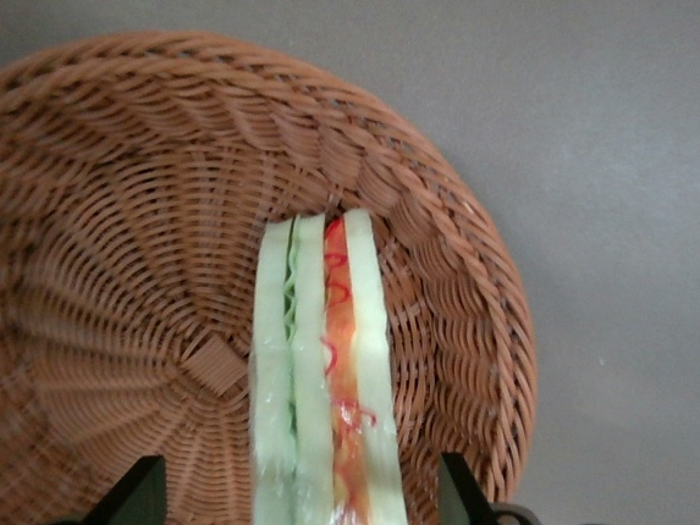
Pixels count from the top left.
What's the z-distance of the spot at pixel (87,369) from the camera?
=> Its depth is about 23.9cm.
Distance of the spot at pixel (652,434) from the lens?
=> Estimated at 23.8cm.
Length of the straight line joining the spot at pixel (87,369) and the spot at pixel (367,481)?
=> It comes to 16.4cm.
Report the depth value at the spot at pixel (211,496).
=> Maybe 24.7cm.
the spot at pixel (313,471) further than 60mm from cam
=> yes
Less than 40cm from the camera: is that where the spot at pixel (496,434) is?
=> yes
